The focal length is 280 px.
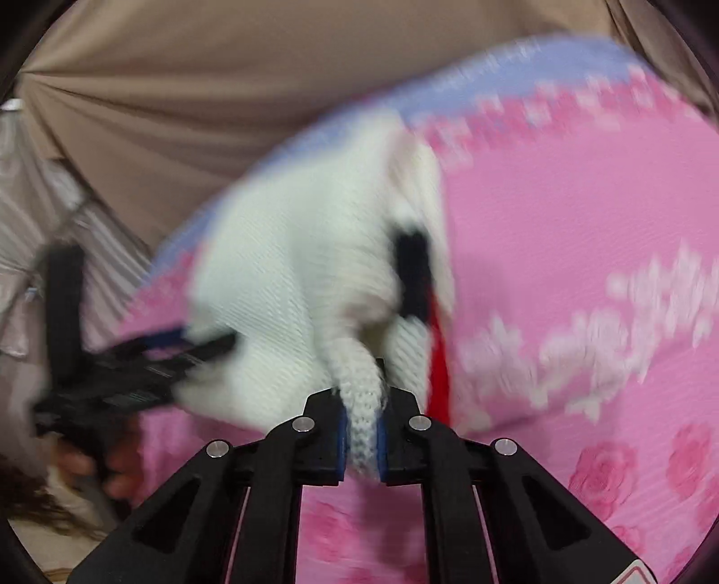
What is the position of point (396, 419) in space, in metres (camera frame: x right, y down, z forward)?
(0.011, 0.040, 0.086)

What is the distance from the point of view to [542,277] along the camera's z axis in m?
0.13

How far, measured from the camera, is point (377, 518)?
0.10 meters

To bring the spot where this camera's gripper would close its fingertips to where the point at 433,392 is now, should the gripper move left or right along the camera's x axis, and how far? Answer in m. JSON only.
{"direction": "right", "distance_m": 0.030}

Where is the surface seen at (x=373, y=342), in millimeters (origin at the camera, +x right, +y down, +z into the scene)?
(5, 18, 121)

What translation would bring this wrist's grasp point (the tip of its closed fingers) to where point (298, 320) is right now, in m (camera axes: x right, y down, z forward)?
(-0.036, -0.026, 0.017)

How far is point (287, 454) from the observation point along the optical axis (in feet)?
0.22

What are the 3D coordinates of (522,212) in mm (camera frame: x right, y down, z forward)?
(105, -58, 154)

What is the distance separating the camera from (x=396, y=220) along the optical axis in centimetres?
14.6

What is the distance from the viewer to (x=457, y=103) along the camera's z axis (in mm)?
270

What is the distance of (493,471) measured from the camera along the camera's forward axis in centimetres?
6.3

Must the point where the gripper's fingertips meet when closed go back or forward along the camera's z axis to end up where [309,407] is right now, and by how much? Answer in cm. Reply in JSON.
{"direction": "back", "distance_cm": 3.3}

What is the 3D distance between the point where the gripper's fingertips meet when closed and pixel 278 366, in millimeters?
53

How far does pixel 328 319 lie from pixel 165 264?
701mm

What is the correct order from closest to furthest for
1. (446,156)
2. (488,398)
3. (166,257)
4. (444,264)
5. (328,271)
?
(488,398) → (328,271) → (444,264) → (446,156) → (166,257)

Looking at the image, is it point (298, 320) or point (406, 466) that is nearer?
point (406, 466)

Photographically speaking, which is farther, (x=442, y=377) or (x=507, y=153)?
(x=507, y=153)

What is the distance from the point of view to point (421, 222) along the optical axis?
16.0 cm

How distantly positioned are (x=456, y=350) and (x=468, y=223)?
0.09 m

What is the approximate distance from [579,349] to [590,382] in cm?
1.7

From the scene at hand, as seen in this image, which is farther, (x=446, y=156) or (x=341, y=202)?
(x=446, y=156)

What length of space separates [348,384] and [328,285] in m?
0.05

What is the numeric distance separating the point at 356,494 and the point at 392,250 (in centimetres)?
12.6

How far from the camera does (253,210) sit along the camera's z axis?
0.21m

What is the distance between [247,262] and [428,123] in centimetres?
26.2

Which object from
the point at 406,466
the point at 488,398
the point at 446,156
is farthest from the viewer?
the point at 446,156

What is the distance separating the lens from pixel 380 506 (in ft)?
0.35
